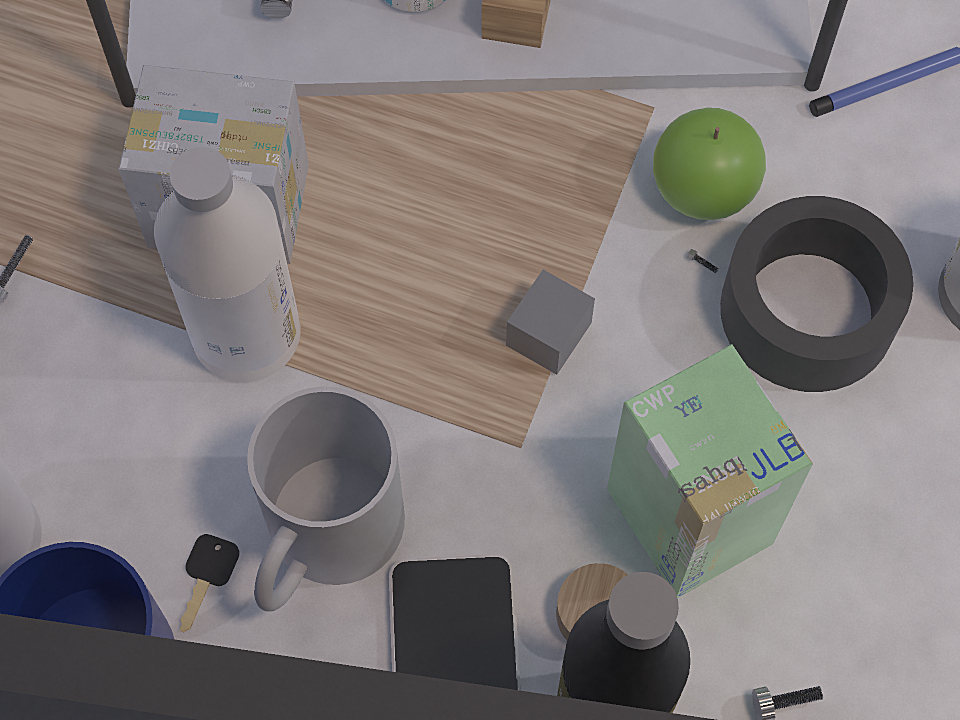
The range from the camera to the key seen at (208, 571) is 102.0 centimeters.
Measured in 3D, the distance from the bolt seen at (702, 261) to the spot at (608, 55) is 14.9 centimeters.
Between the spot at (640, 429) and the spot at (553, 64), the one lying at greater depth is the spot at (553, 64).
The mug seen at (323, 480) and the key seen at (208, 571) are 8.3 centimeters apart.
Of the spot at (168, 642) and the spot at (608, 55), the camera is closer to the spot at (168, 642).
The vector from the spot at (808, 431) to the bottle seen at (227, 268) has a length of 35.5 centimeters.
